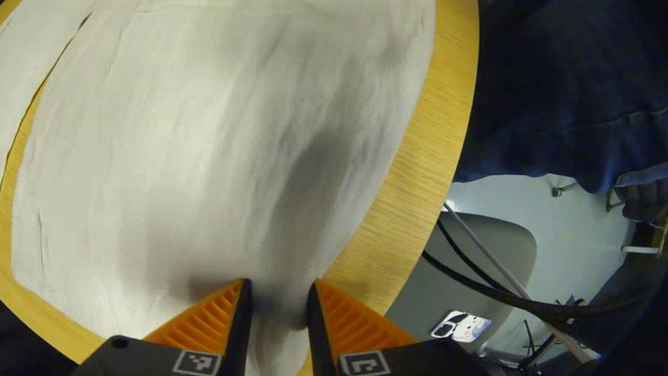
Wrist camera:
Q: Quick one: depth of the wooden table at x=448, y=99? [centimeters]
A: 16.2 cm.
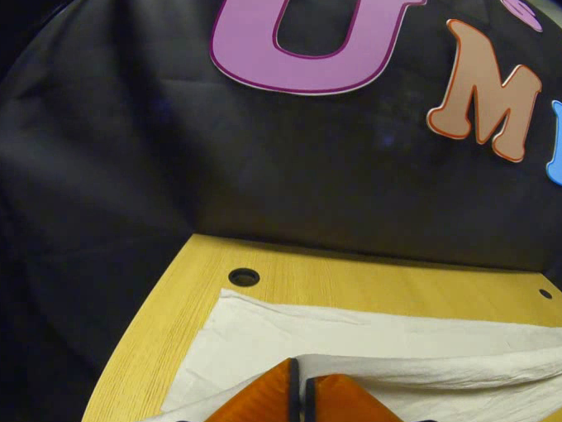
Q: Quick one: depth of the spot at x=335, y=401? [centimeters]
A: 7.8 cm.
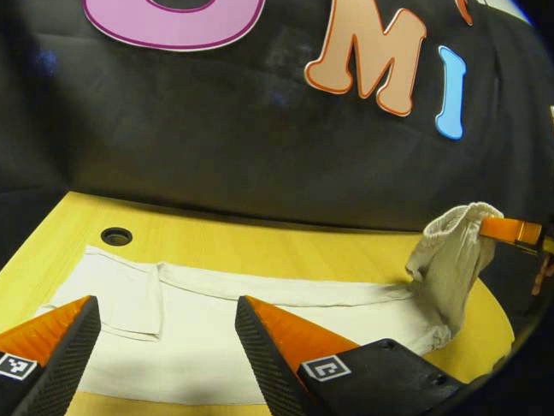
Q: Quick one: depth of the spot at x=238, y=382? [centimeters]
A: 22.1 cm.
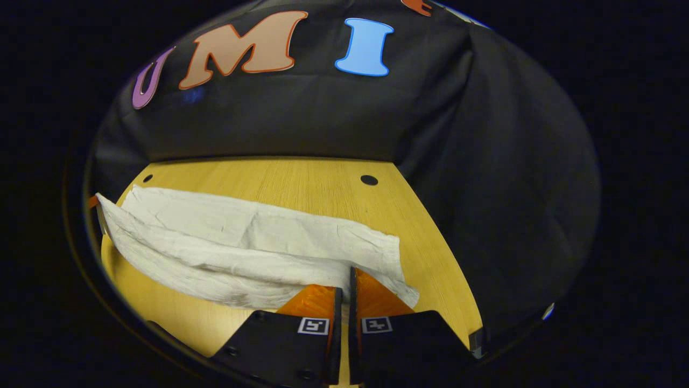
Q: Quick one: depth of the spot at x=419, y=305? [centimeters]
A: 23.6 cm.
